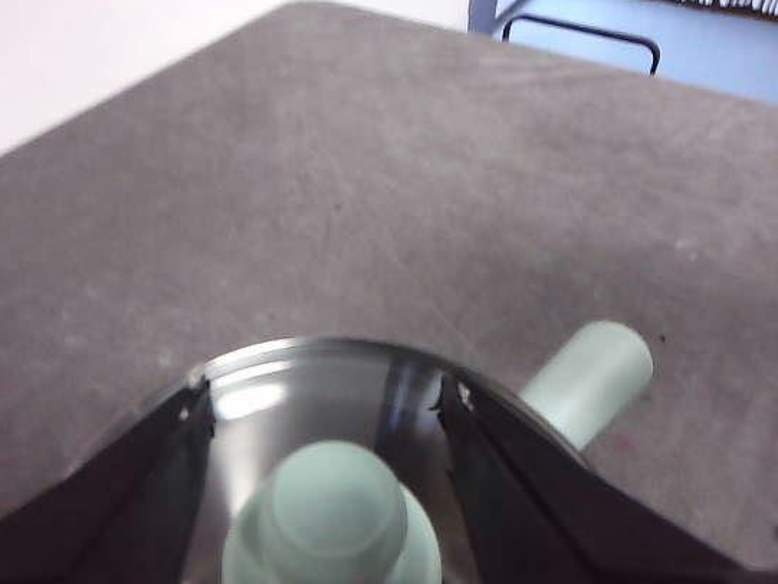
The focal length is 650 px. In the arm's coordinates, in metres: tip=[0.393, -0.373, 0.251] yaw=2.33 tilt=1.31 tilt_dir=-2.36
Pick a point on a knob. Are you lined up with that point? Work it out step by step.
Knob: pixel (332, 519)
Where the gripper would land if lowered straight down: (342, 486)
Gap right in the picture: about -0.003 m
Gap up in the picture: about -0.007 m
Picture right, in the arm's axes = (cos(yaw), sin(yaw)) = (cos(2.33), sin(2.33)) = (-0.688, 0.725)
Picture up, in the arm's axes = (-sin(yaw), cos(yaw)) = (-0.725, -0.688)
Move = gap right * picture right + gap up * picture up = -0.003 * (-0.688, 0.725) + (-0.007) * (-0.725, -0.688) = (0.007, 0.003) m
New position = tip + move = (0.393, -0.373) + (0.007, 0.003) = (0.400, -0.370) m
Distance to move = sqrt(0.007^2 + 0.003^2) = 0.008 m
Lined up (within 0.02 m)? 0.008 < 0.02, so yes
